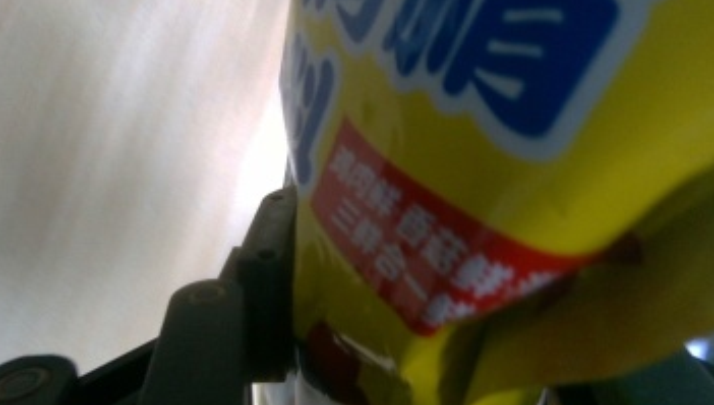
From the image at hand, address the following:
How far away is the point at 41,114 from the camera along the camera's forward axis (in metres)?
0.138

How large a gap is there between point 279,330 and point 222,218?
0.487ft

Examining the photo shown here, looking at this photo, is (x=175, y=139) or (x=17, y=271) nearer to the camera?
(x=17, y=271)

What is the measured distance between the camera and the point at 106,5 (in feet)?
0.484

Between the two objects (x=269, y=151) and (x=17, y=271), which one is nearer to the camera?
(x=17, y=271)

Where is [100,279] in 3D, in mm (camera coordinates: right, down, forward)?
(-101, 31, 169)

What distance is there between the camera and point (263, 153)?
0.235 metres

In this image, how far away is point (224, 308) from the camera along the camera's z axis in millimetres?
72

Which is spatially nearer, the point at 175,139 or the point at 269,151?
the point at 175,139

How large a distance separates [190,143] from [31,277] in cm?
7.9

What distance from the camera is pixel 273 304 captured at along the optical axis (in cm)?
8.1

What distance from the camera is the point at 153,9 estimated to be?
16.2cm

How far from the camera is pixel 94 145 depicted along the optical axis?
0.509 feet

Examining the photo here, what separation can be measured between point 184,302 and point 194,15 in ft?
0.483

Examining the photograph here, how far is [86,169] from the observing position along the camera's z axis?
15.5 cm

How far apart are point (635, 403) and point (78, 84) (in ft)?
0.559

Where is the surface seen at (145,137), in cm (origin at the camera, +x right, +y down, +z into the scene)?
(-8.5, -2.6, 17.2)

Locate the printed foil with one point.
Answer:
[477, 151]
